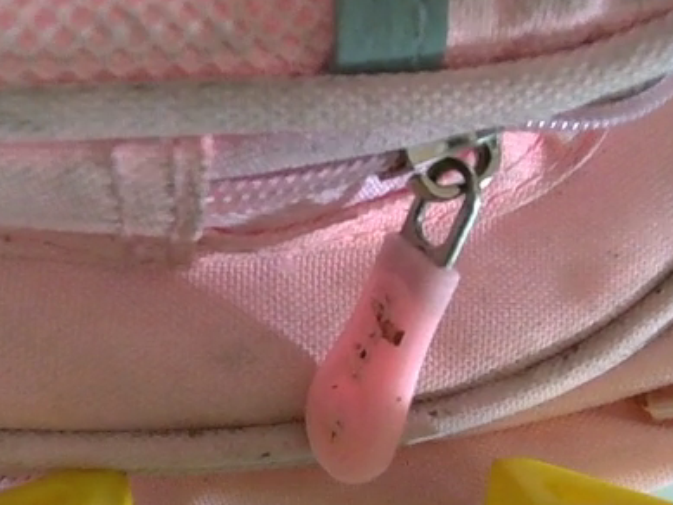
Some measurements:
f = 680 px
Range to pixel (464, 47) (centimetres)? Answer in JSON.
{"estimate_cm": 6.3}

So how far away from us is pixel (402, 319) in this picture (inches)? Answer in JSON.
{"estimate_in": 3.3}

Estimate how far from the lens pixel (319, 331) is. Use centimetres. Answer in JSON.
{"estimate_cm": 9.0}

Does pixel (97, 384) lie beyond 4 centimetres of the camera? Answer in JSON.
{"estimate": true}

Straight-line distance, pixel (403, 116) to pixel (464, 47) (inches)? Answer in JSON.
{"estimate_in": 0.3}

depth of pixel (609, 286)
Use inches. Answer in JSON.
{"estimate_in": 3.8}

